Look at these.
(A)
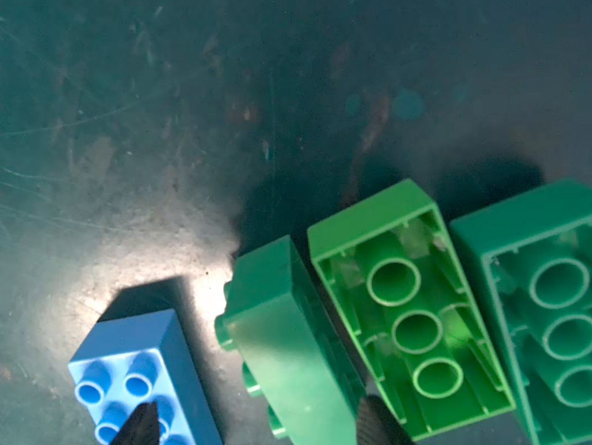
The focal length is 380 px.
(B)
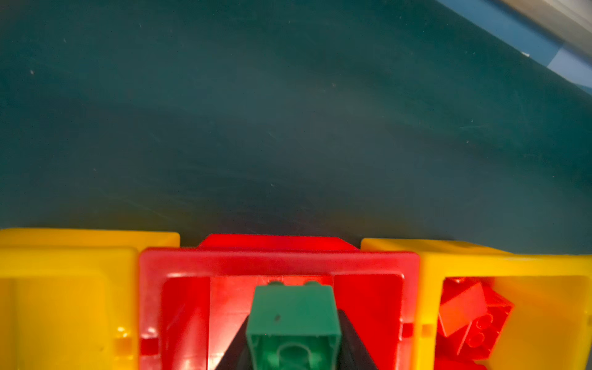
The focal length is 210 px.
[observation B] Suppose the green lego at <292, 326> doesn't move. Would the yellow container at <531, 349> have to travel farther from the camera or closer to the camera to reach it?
Closer.
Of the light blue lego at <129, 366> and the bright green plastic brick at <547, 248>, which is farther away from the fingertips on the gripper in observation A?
The bright green plastic brick.
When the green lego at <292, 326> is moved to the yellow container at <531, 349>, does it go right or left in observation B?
Right.
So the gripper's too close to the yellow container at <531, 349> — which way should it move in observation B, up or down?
Up.
